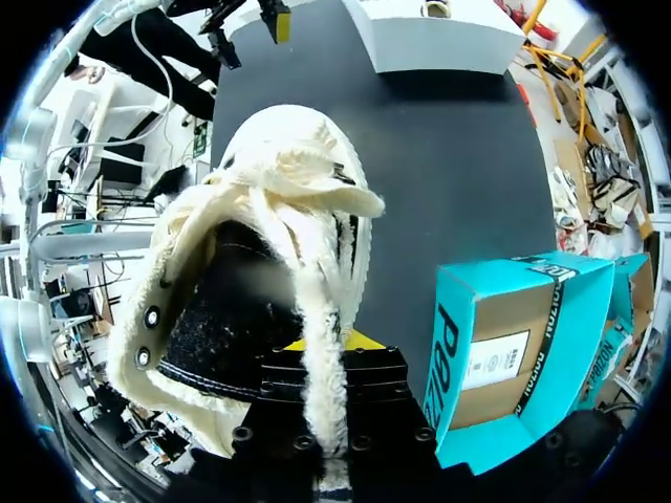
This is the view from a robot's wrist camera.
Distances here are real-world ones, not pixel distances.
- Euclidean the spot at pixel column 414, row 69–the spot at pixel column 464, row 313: 41.8 centimetres.
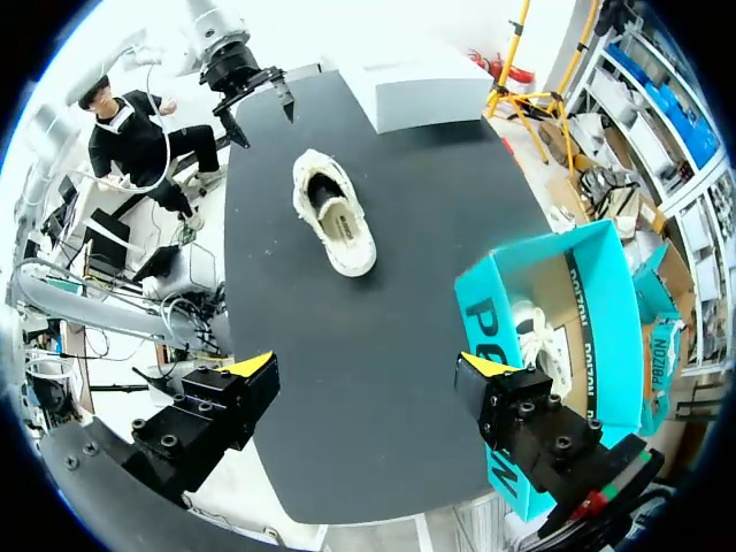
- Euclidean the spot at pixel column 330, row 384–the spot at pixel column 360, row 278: 18.2 centimetres.
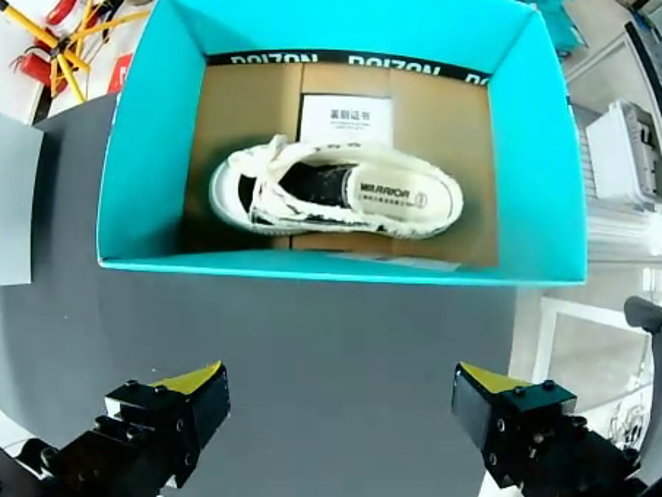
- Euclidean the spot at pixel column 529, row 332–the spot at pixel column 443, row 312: 99.4 centimetres.
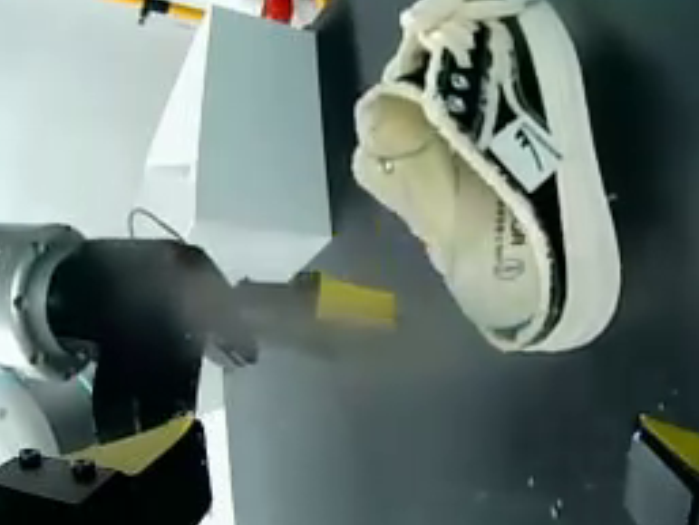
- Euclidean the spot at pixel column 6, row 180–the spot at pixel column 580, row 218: 178.9 centimetres.
